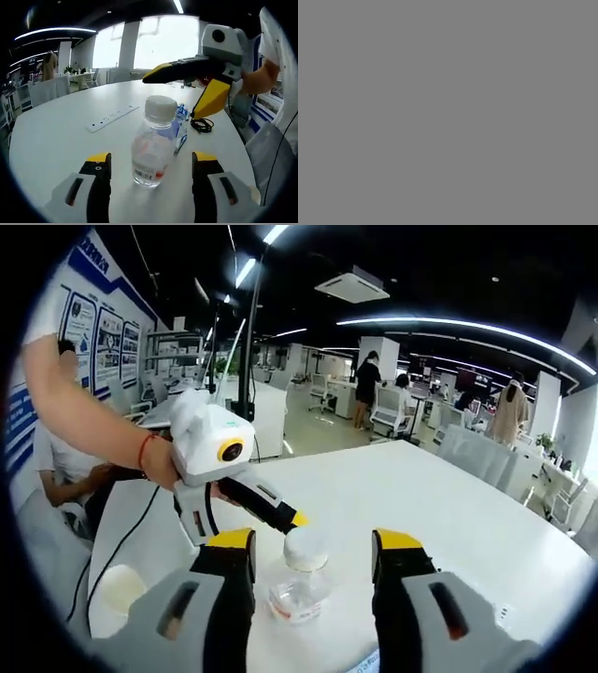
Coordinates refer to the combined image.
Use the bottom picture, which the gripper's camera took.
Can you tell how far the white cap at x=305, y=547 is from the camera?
The depth is 11.4 cm.
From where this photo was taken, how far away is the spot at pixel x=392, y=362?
It's 493.4 cm away.
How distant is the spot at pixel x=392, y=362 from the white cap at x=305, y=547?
About 586.6 cm, straight-line.
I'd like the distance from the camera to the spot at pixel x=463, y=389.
Depth: 230.7 cm.
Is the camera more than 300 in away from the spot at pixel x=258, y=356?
Nope.
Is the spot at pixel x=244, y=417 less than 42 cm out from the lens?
Nope.
